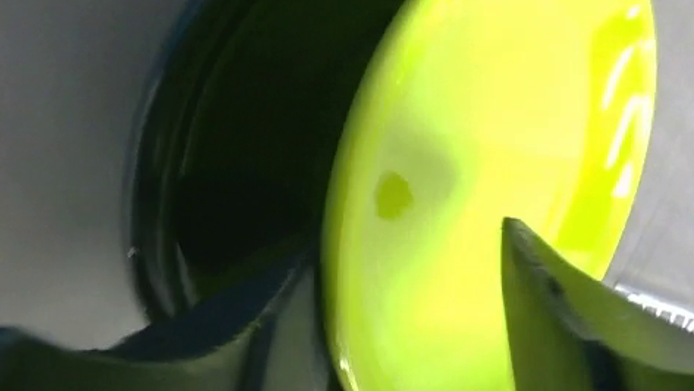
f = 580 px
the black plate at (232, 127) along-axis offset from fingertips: 1.2 cm
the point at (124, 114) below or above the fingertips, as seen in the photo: above
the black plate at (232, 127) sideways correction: 4.5 cm to the left
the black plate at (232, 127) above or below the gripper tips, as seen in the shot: above
